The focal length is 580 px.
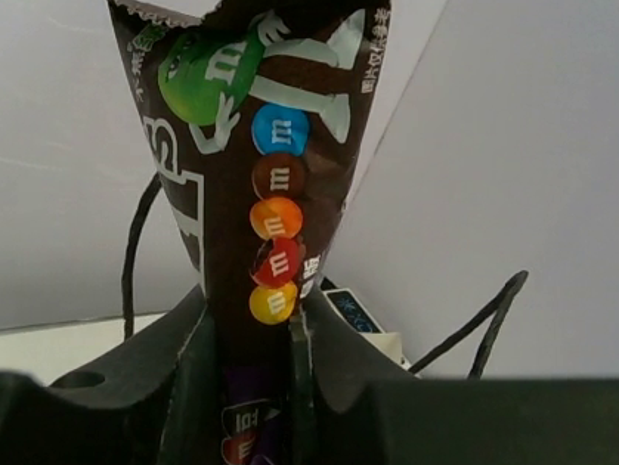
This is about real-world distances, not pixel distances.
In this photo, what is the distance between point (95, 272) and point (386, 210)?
30.2 cm

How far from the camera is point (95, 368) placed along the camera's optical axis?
8.0 cm

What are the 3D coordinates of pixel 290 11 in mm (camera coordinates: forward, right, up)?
(87, -3, 34)

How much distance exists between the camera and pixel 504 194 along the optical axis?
517 millimetres

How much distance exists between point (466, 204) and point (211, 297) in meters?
0.47

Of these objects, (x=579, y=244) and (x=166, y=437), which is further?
(x=579, y=244)

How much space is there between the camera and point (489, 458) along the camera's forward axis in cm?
3.2

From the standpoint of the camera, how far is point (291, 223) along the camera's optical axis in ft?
0.32

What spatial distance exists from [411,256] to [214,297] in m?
0.51

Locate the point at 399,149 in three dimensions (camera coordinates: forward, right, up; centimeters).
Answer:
(60.2, 9.3, 8.6)

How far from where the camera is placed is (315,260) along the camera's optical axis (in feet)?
0.36

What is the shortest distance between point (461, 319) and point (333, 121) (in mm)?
505

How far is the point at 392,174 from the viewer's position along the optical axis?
61.2 cm

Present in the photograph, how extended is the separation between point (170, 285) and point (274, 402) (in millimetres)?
484

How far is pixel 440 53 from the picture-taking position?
0.55 meters

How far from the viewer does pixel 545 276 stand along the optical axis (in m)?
0.50

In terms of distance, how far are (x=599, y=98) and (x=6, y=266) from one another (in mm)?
489

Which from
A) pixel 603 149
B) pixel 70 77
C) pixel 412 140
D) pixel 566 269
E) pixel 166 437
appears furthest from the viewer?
pixel 412 140

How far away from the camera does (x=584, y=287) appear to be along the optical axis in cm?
47.2

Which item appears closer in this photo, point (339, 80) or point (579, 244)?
point (339, 80)

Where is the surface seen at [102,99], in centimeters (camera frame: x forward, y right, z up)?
(41.9, -15.3, 9.9)

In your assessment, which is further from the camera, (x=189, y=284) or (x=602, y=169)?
(x=602, y=169)

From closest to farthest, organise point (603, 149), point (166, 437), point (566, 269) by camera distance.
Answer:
1. point (166, 437)
2. point (603, 149)
3. point (566, 269)
